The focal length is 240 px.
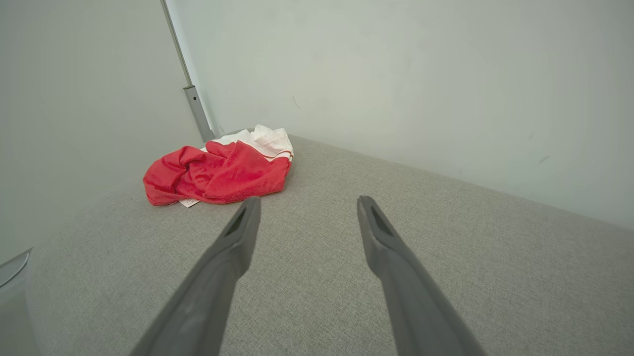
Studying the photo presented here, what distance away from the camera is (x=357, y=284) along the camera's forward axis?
21.7 centimetres

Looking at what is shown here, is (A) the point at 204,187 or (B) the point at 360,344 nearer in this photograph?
(B) the point at 360,344

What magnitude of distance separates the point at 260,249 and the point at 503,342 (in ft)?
0.722

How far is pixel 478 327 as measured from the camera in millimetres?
180

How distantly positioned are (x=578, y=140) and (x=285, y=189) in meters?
0.445

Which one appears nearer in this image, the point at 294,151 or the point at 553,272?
the point at 553,272

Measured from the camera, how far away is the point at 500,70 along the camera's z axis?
36.9 cm

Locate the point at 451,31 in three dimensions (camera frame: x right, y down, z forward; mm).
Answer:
(219, -235, 383)

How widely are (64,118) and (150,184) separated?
0.592 meters

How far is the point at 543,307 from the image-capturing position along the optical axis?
0.186m

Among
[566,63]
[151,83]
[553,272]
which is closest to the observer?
[553,272]

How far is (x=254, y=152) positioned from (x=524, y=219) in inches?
13.76

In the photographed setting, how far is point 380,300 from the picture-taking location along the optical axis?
0.670 feet

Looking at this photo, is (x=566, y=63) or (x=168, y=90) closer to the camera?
(x=566, y=63)

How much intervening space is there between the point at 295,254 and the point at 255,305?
5.9 cm

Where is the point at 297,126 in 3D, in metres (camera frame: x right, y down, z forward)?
(-0.051, -0.146, 0.710)

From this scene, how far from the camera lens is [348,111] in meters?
0.579

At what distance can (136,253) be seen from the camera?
28.2 centimetres

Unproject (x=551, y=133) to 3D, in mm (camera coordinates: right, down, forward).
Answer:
(369, -68, 366)

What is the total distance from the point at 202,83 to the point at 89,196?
532 millimetres

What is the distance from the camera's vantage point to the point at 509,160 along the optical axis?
419mm

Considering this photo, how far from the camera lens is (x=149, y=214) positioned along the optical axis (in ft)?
1.092

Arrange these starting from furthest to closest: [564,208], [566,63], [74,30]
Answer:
[74,30]
[564,208]
[566,63]
